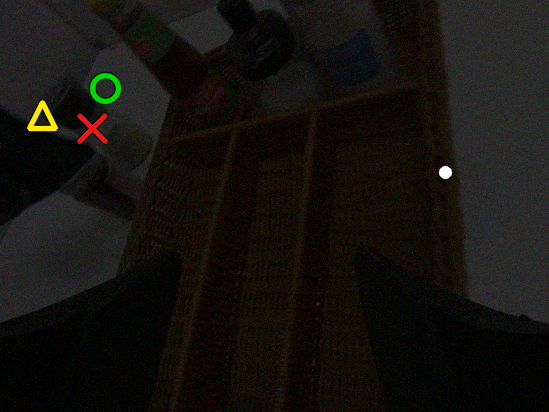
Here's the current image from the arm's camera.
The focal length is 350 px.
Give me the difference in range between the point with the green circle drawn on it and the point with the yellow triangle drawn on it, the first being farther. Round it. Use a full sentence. The depth gap between the point with the yellow triangle drawn on it and the farther point with the green circle drawn on it is 25 cm.
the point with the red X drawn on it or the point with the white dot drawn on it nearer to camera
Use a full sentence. Measured from the camera, the closer of the point with the red X drawn on it and the point with the white dot drawn on it is the point with the white dot drawn on it.
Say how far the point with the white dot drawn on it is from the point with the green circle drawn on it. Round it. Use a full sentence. The straight-line distance between the point with the white dot drawn on it and the point with the green circle drawn on it is 65 cm.
